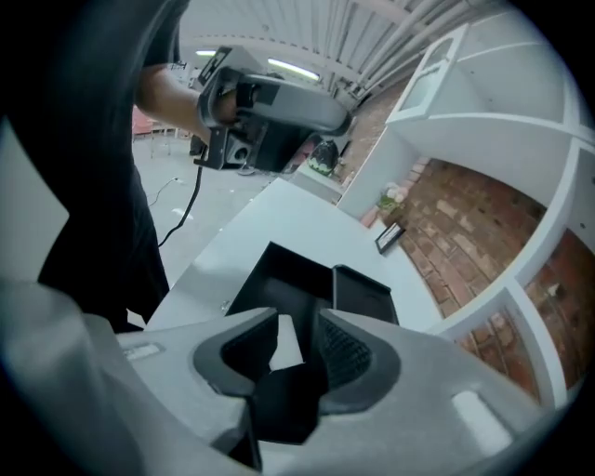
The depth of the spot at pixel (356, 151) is 1790 millimeters.
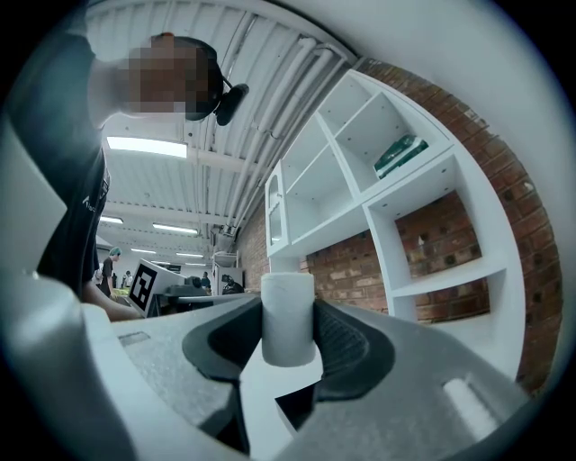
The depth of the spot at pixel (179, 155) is 1334 millimeters.
